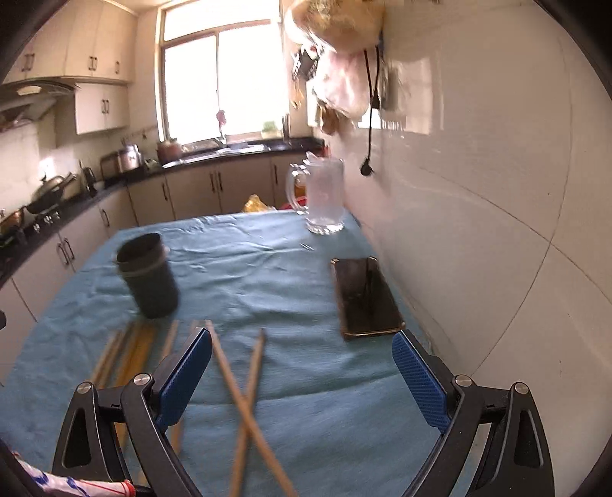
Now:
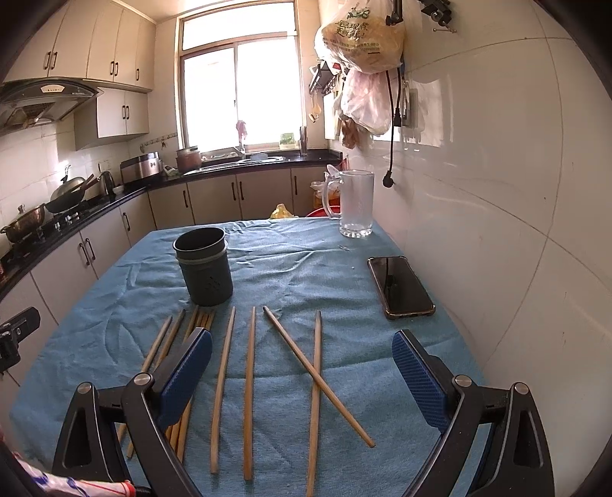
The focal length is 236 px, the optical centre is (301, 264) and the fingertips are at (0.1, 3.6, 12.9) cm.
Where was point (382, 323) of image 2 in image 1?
[336, 344]
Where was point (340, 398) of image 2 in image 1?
[269, 438]
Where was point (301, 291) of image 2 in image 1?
[250, 302]
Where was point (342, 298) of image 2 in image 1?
[293, 310]
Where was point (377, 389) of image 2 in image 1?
[315, 432]
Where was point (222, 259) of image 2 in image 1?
[162, 268]
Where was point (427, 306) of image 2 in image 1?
[394, 323]
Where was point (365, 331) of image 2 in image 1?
[313, 354]
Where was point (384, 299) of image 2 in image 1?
[343, 313]
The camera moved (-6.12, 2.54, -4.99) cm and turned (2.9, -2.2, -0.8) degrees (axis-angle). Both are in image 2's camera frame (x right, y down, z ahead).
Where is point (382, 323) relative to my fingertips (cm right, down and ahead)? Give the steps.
In image 1: (336, 344)
Lens distortion: too large to triangulate
Depth by eye ≈ 30.1 cm
Right of the camera ≈ 11.0 cm
Down from the camera ≈ 8.1 cm
Offset = (right, down, depth) - fingertips = (11.0, 8.1, 30.1) - (0.1, 3.6, 12.9) = (10.9, 4.5, 17.2) cm
Between the fingers? no
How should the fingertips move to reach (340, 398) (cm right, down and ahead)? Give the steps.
In image 1: (269, 438)
Lens distortion: too large to triangulate
Depth by eye ≈ 20.8 cm
Right of the camera ≈ 3.9 cm
Down from the camera ≈ 13.5 cm
Offset = (right, down, depth) - fingertips = (3.9, 13.5, 20.8) - (0.1, 3.6, 12.9) = (3.8, 9.9, 7.9) cm
Between the fingers? no
